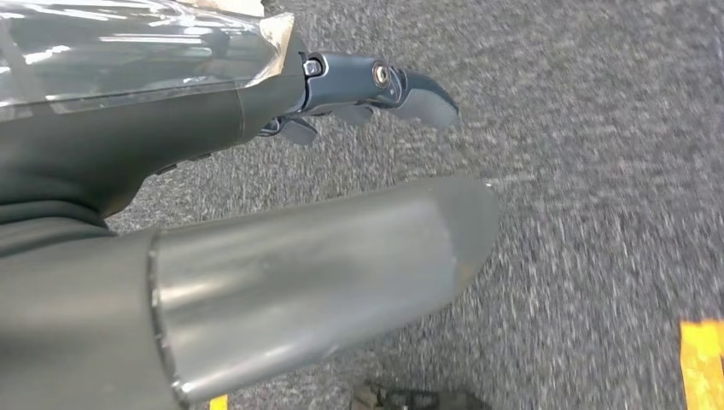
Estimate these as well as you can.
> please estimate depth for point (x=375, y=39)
Roughly 460 mm.
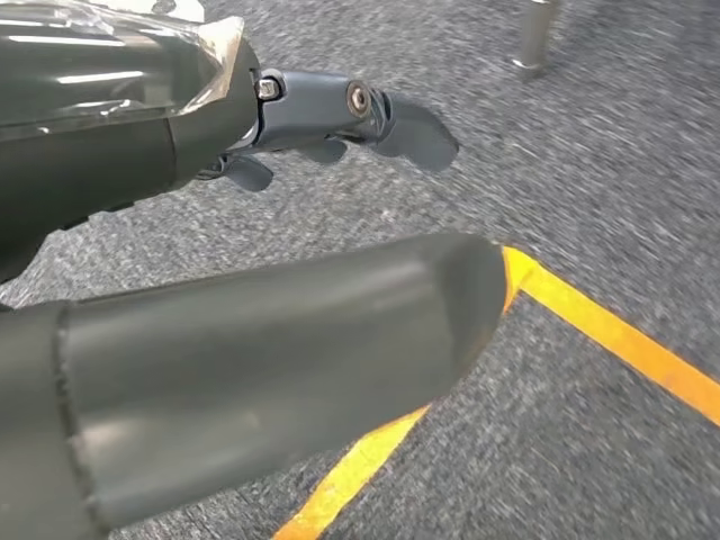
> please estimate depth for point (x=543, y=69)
Roughly 480 mm.
